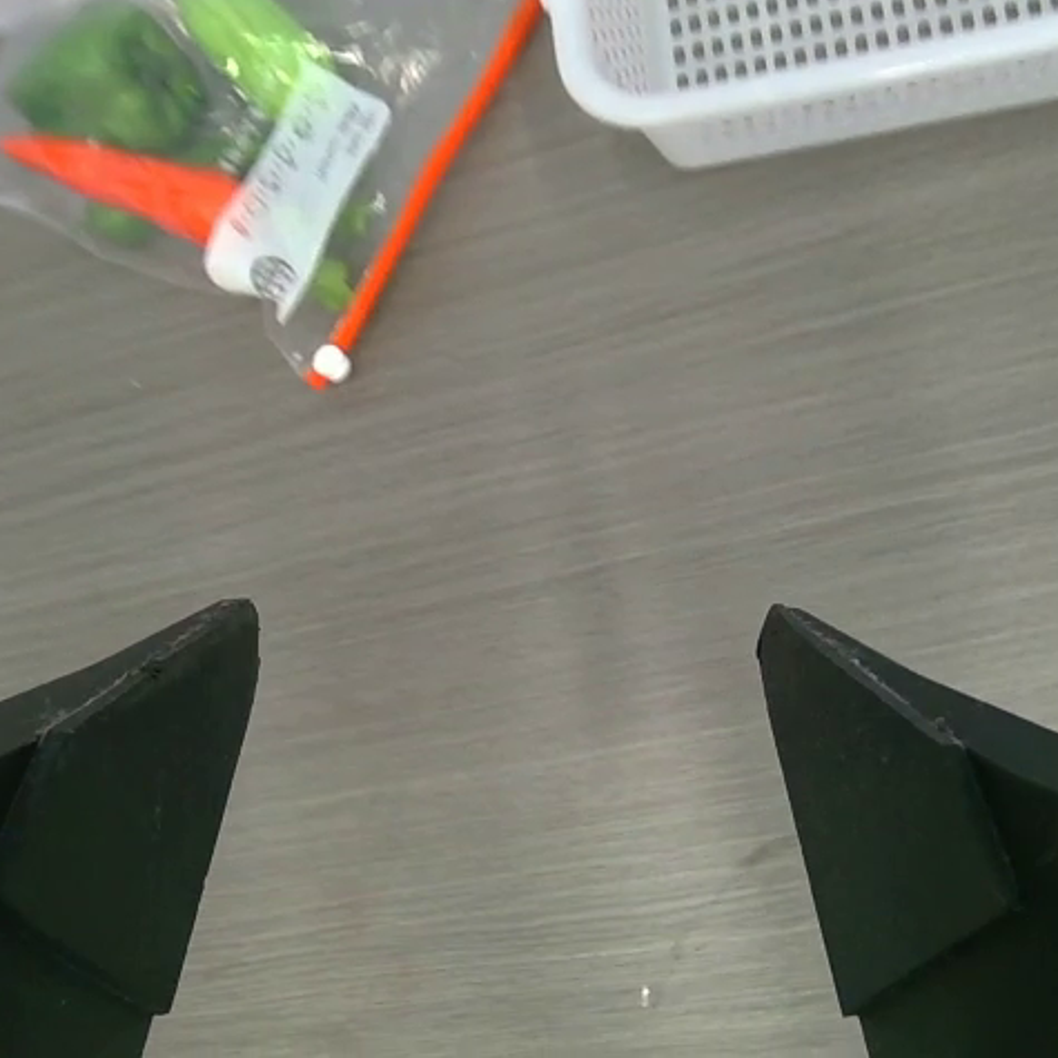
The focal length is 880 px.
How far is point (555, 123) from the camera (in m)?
0.453
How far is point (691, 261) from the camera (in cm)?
42.4
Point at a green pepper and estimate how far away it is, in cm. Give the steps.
Location: (108, 79)
Opposite edges: (55, 33), (170, 148)
Apparent span = √((170 − 55)² + (148 − 33)²) = 163 px
Actual span ≈ 8.5 cm
Depth = focal length × actual span ÷ apparent span = 880 × 8.5 ÷ 163 = 45.9 cm
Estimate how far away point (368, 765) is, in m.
0.419
